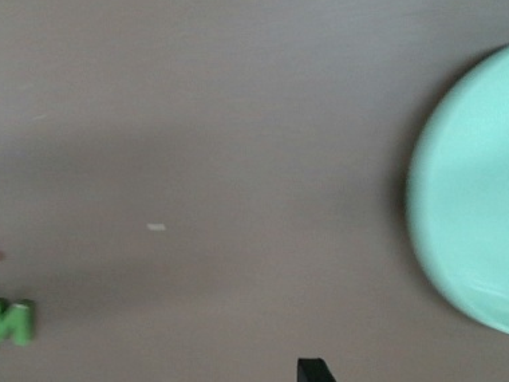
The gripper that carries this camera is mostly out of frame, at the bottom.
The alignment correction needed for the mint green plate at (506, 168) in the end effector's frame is 22.6 centimeters right and 4.7 centimeters up.
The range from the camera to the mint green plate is 33.5 centimeters.
